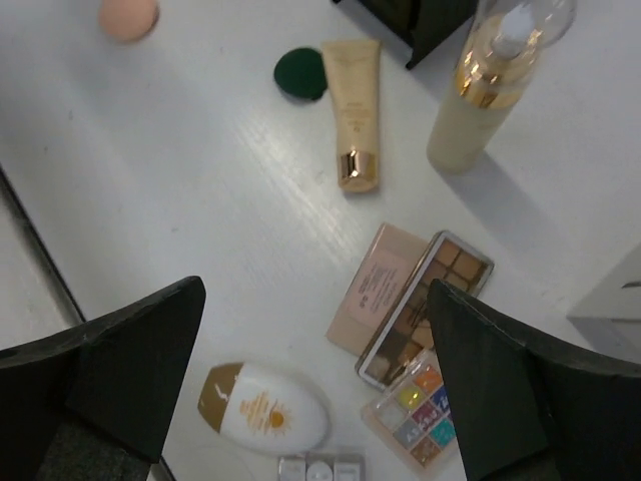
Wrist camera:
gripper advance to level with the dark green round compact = 26.5 centimetres
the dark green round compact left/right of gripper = left
